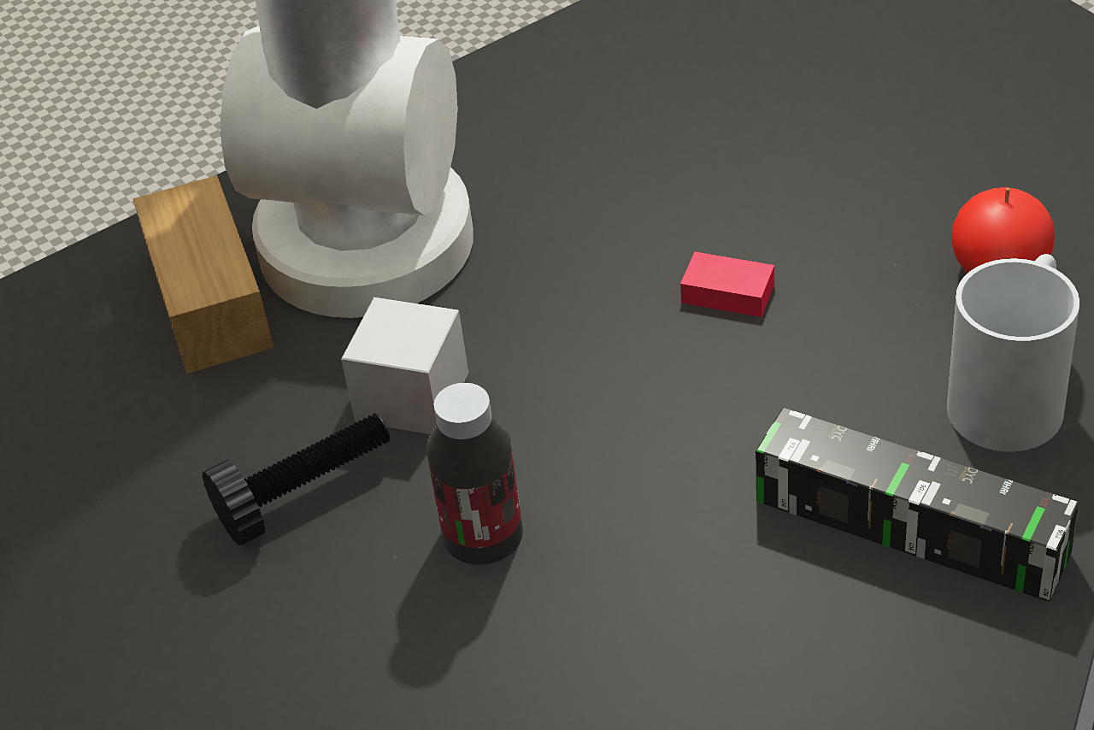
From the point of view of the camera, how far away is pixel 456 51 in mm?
2829

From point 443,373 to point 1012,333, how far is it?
34.0cm

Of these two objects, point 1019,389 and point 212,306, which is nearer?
point 1019,389

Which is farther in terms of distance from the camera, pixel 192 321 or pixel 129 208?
pixel 129 208

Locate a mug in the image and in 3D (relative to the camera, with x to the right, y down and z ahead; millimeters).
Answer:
(1010, 371), at (260, 4, 1110)

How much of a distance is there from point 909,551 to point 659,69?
1.588ft

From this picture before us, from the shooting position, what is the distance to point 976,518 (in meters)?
1.06

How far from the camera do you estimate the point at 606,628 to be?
108.8 centimetres

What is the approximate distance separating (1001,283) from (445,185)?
37.8cm

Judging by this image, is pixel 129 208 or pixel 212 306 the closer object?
pixel 212 306

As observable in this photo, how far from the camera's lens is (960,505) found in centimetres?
107.1

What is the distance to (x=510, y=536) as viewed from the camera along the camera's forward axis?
112.3 centimetres

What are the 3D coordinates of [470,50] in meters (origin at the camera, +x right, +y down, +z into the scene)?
(-0.109, -0.448, 2.828)

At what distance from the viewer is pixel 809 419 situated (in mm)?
1126

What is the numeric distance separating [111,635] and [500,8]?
6.284 ft

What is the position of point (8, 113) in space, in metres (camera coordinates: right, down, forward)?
(-0.763, -0.357, 2.813)

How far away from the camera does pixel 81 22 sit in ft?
9.72

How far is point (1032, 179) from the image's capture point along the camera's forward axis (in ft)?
4.35

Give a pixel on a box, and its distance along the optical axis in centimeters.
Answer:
(916, 503), 107.5 centimeters
